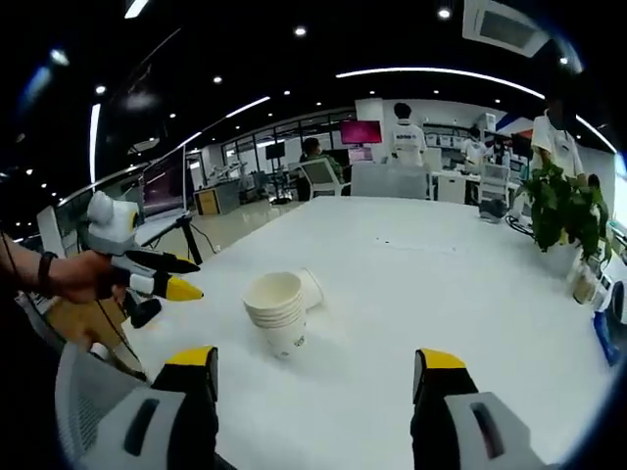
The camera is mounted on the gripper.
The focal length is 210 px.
Q: Estimate depth: the spot at (x=384, y=338).
A: 28.1cm.
Q: How far is the spot at (x=306, y=330) from where the picture was taken?
A: 32.0cm.
Q: What is the distance between the camera and the spot at (x=195, y=219)?
A: 439.5cm.
Q: depth of the spot at (x=456, y=151)
A: 336.9cm.
Q: Please report the distance between the lens and the spot at (x=364, y=390).
A: 21.0cm.
